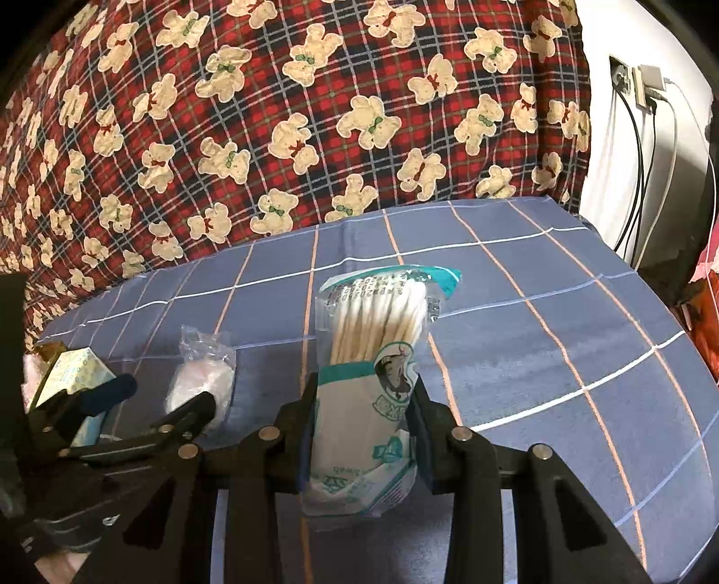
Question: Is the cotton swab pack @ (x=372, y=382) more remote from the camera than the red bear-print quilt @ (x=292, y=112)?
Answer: No

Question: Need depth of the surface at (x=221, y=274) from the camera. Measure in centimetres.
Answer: 30.2 cm

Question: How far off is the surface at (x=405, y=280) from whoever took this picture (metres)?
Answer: 0.110 m

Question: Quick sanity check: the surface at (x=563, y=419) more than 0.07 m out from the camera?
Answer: Yes

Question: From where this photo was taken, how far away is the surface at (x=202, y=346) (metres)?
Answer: 0.213 m

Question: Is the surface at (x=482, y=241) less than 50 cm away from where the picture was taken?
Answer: Yes

